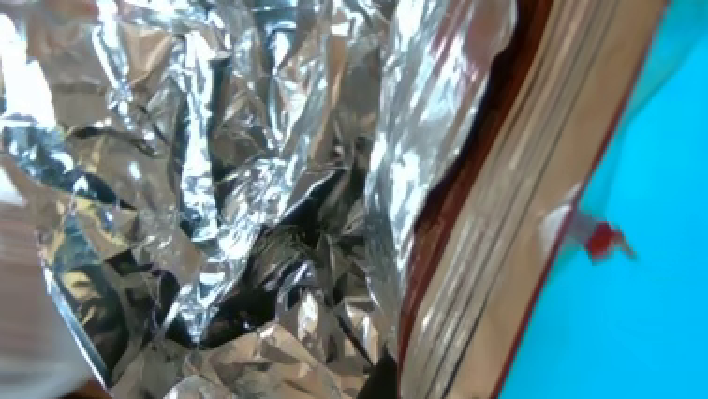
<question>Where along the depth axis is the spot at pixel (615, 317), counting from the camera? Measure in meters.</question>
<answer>0.245 meters</answer>
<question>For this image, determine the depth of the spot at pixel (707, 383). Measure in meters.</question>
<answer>0.241 meters</answer>
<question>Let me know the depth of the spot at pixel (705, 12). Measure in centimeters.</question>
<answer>22.6 centimeters</answer>
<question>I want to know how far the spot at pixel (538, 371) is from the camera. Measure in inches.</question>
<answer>9.9 inches</answer>
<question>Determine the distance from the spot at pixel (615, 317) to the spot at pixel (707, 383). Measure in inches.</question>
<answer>1.8 inches</answer>
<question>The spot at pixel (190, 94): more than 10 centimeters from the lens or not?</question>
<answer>Yes</answer>
